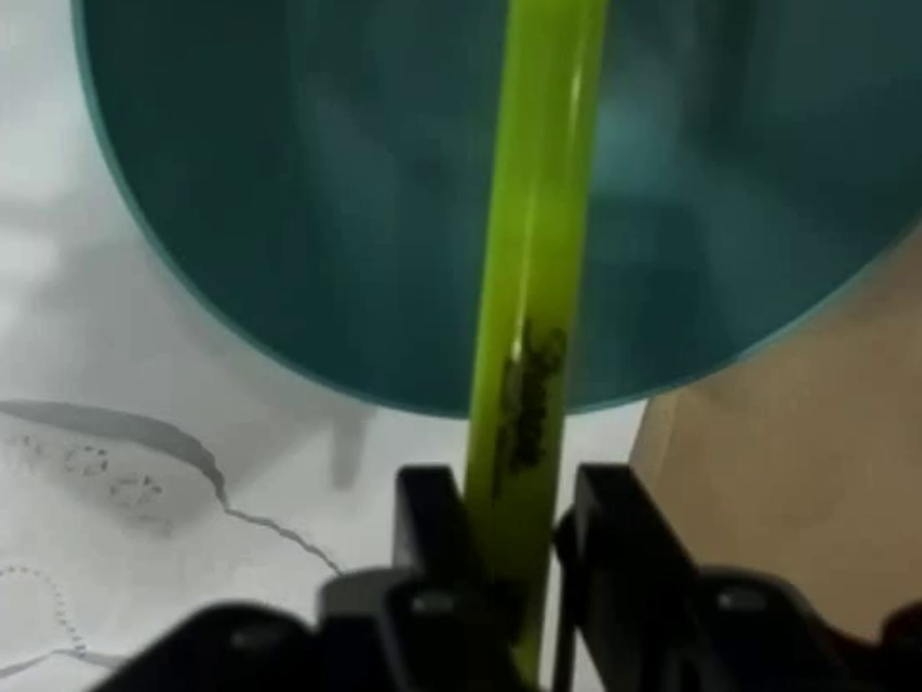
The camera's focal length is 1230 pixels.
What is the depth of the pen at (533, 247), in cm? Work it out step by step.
Real size ≈ 1.2 cm
Edges: (486, 243), (583, 253)
Size in the image = √((583 - 486)² + (253 - 243)²) = 98 px
Depth = focal length · real size / size in the image = 1230 · 1.2 / 98 = 15.1 cm
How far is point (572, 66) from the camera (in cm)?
14.6
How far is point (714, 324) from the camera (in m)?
0.270
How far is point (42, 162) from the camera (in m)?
0.277
